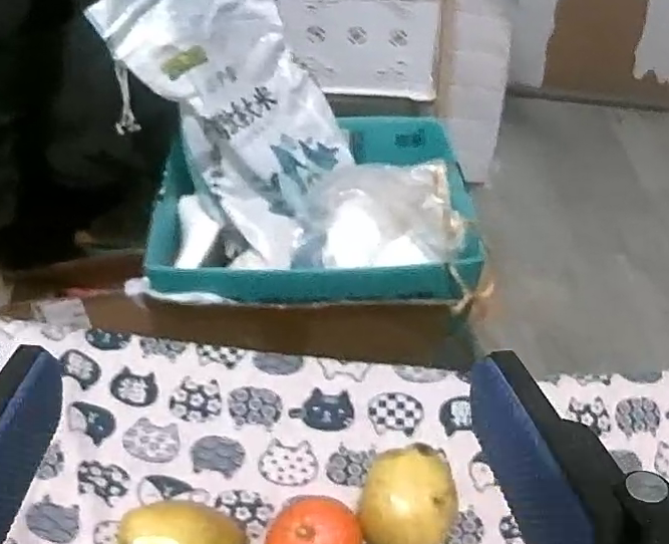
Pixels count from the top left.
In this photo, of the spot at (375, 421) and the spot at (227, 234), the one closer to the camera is the spot at (375, 421).
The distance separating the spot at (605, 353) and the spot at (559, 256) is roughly ten inches.
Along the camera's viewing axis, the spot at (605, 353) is thirty-nine inches out.
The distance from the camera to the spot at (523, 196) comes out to fifty-two inches.
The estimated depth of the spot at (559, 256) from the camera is forty-six inches.
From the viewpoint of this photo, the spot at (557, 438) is four inches away.
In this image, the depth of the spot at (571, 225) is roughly forty-nine inches.
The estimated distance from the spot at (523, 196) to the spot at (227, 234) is thirty-two inches.
